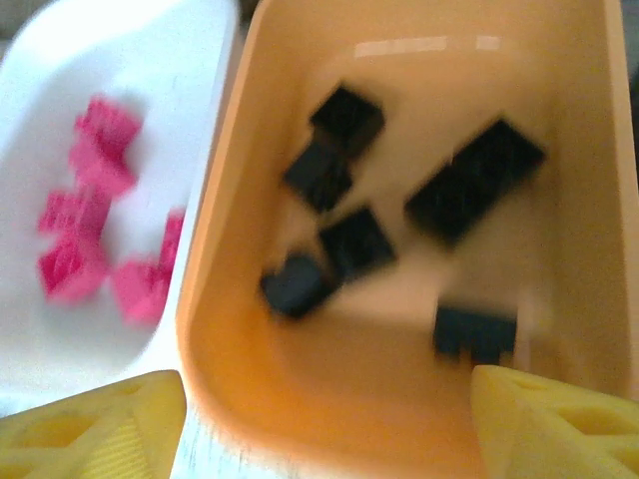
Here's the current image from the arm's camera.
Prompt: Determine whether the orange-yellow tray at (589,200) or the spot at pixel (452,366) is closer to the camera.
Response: orange-yellow tray at (589,200)

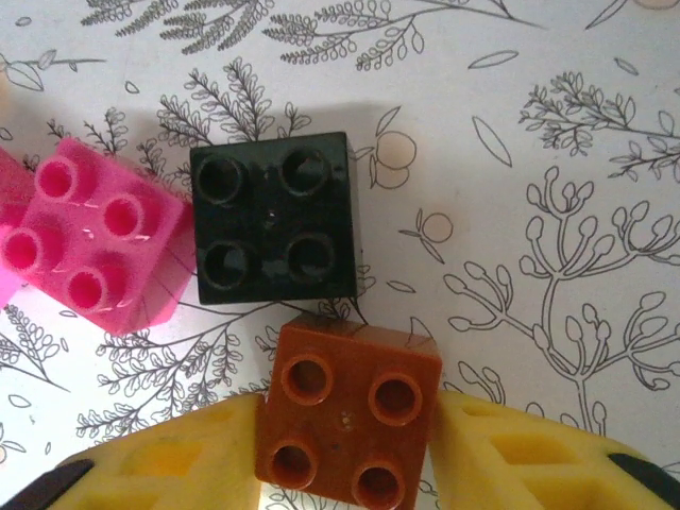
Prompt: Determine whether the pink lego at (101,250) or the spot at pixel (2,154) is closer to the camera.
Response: pink lego at (101,250)

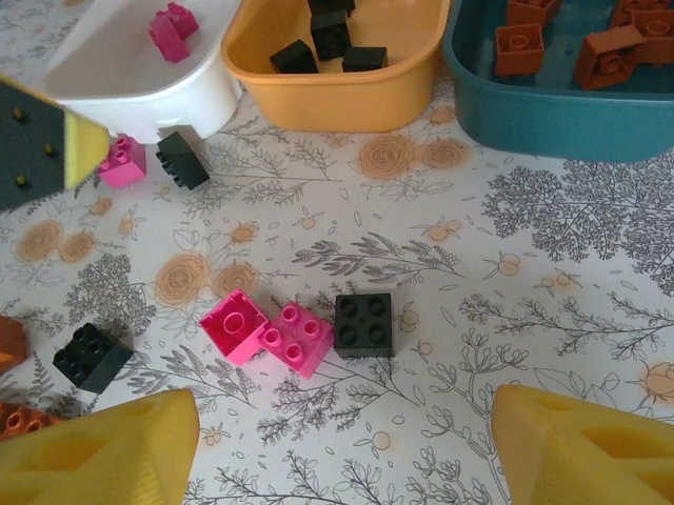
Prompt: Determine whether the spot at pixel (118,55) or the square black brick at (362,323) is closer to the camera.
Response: square black brick at (362,323)

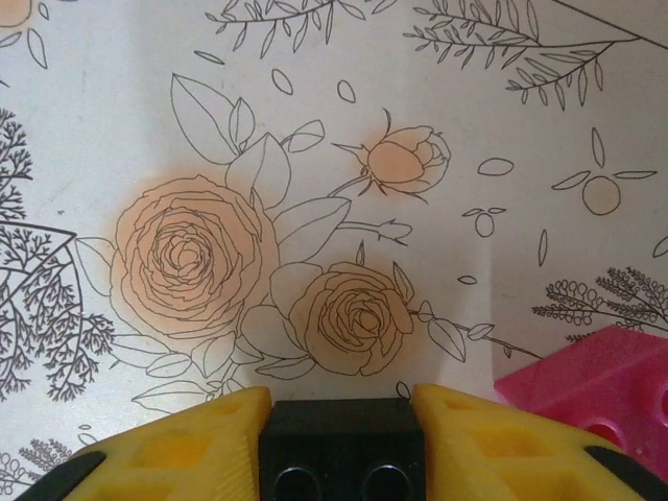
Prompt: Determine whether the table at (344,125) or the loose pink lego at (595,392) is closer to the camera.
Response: loose pink lego

